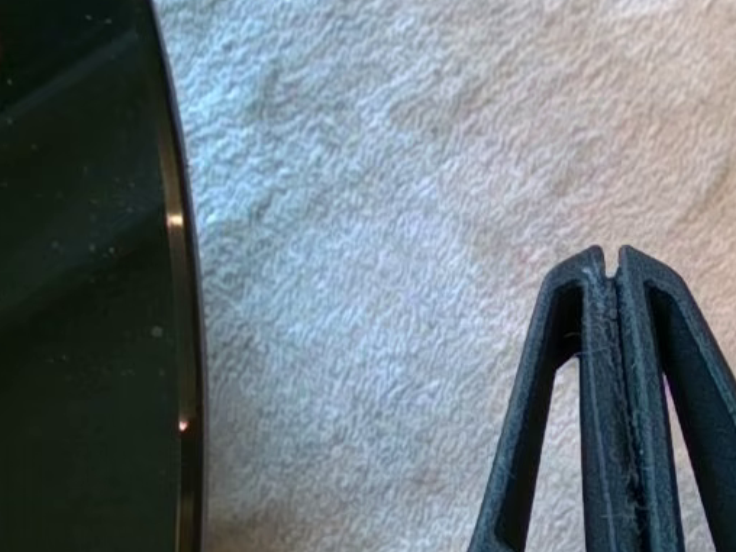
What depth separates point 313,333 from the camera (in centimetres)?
68.1

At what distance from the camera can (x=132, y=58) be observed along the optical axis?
0.247 m

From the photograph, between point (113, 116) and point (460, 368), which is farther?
point (460, 368)

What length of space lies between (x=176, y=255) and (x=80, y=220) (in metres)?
0.025

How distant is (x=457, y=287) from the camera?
0.671m

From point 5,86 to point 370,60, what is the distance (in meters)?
0.476

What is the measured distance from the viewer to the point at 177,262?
0.784 feet

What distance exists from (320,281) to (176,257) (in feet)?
1.473

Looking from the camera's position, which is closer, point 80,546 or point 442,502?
point 80,546

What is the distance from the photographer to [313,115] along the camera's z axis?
709 mm

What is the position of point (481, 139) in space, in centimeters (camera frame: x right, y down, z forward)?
(8.3, -9.7, 68.7)

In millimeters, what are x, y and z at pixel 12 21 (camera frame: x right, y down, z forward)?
(-87, -63, 259)

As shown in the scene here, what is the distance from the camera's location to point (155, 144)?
9.43 inches

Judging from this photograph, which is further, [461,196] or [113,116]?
[461,196]

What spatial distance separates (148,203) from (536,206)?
0.467 meters

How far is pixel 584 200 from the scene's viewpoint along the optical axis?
0.668 meters

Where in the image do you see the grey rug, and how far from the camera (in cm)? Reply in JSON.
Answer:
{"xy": [499, 84], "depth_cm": 69.2}

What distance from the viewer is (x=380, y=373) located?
0.669 m
